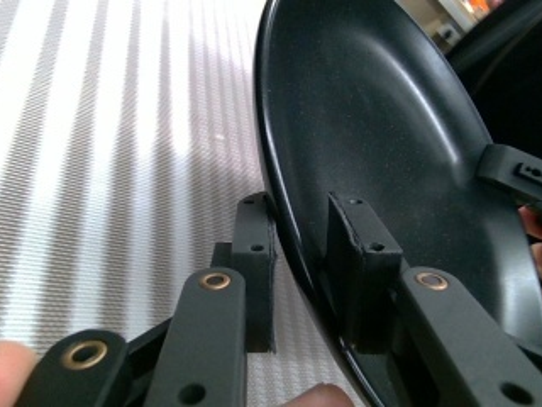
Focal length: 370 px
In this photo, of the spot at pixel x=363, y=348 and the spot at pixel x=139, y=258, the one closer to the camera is the spot at pixel x=363, y=348.
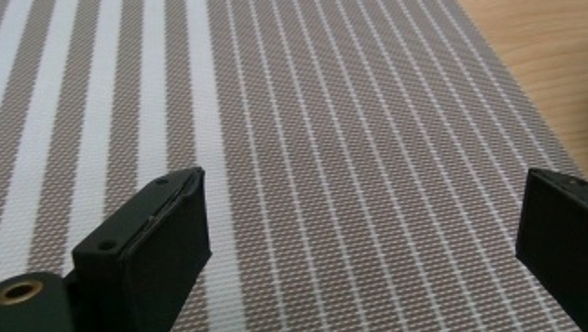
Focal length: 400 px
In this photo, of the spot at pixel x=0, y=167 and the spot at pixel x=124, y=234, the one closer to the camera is the spot at pixel x=124, y=234.
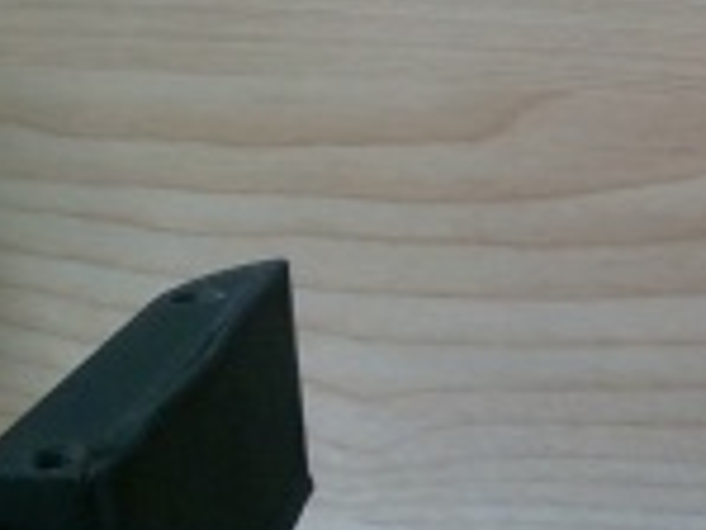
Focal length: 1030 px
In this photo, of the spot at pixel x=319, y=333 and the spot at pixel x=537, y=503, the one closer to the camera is the spot at pixel x=537, y=503.
